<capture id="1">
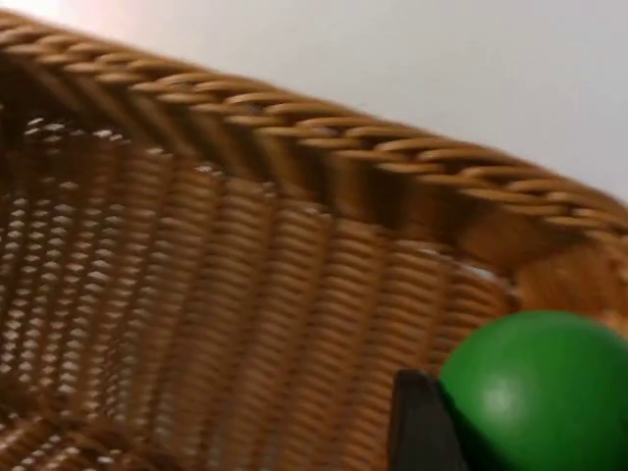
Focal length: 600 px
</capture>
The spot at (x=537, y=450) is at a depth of 9.9 cm.
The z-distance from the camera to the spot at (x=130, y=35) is 35.0 cm.
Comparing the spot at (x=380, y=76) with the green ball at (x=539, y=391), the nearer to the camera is the green ball at (x=539, y=391).
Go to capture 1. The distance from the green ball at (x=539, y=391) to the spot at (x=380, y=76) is 25.4 cm.
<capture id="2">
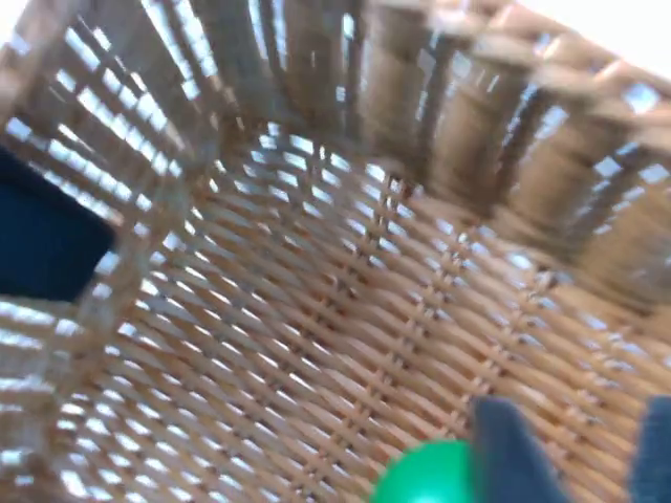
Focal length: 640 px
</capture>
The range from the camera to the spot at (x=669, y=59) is 26.5 cm.
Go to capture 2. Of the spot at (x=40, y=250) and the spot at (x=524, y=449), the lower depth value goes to the spot at (x=524, y=449).
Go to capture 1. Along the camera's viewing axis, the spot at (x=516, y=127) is 31.1 cm out.
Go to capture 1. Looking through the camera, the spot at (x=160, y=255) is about 31.2 cm away.
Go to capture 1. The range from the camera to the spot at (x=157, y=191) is 31.2 cm.
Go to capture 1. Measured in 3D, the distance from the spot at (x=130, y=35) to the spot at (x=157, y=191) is 10.5 cm.
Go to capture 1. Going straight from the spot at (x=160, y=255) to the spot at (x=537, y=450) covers 24.4 cm.
